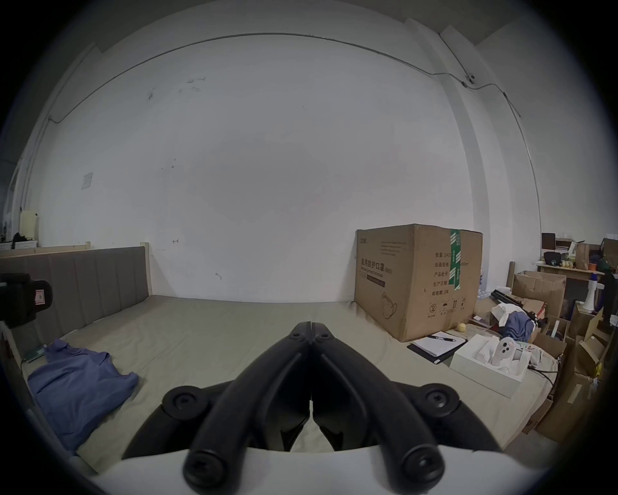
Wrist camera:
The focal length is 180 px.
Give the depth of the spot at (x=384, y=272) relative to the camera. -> 860mm
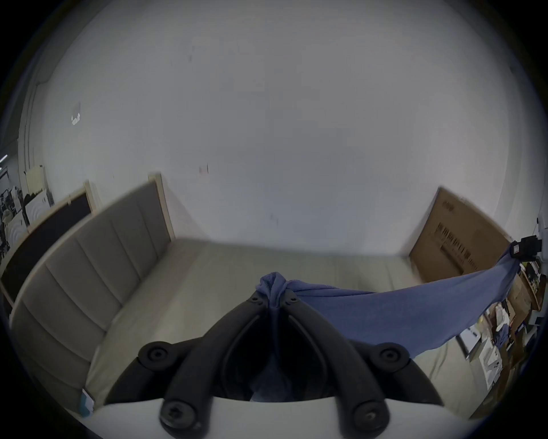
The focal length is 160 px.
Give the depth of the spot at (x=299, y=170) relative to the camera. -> 642mm
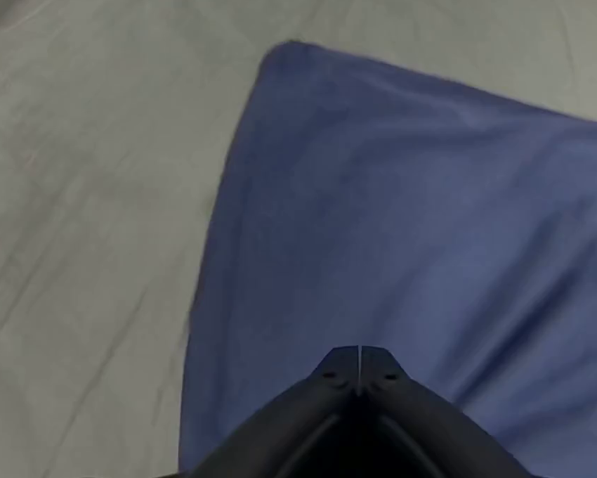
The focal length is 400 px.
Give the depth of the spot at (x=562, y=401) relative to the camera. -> 189mm
